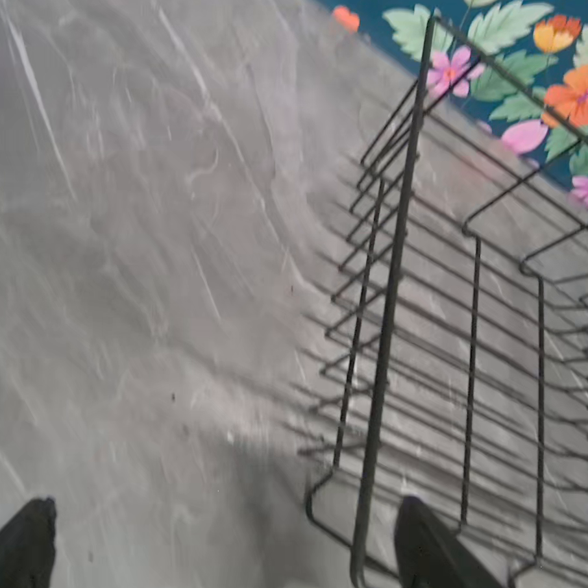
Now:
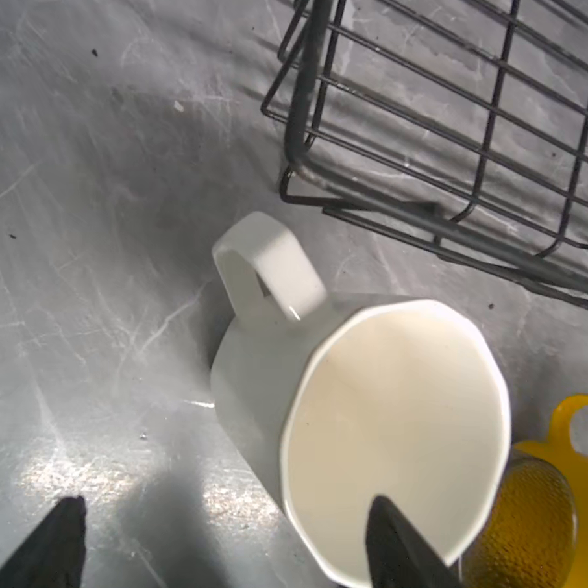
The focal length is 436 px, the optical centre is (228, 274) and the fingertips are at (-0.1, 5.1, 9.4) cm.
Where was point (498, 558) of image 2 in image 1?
out of view
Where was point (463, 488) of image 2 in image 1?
out of view
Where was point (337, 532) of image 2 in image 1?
out of view
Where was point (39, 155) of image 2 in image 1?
[122, 482]
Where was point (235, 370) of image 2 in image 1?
out of view
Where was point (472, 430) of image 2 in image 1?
out of view
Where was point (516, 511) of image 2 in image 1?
out of view
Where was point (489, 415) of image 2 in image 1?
out of view
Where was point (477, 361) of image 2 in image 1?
out of view
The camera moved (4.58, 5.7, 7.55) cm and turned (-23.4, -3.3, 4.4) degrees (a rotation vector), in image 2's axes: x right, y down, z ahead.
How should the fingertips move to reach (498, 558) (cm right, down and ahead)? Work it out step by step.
Match in image 1: out of view, so can't triangulate
Estimated depth ≈ 22.5 cm
Right of the camera ≈ 14.0 cm
Down from the camera ≈ 13.7 cm
From the fingertips = (right, down, depth) − fingertips = (14.0, 13.7, 22.5) − (-0.1, 5.1, 9.4) = (14.1, 8.6, 13.1) cm
If I closed now, would that point be between the fingertips? no
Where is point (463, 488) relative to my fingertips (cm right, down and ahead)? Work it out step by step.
Match in image 1: out of view, so can't triangulate
Estimated depth ≈ 14.9 cm
Right of the camera ≈ 8.1 cm
Down from the camera ≈ 6.8 cm
From the fingertips = (right, down, depth) − fingertips = (8.1, 6.8, 14.9) − (-0.1, 5.1, 9.4) = (8.2, 1.7, 5.5) cm
If I closed now, would that point be between the fingertips? no
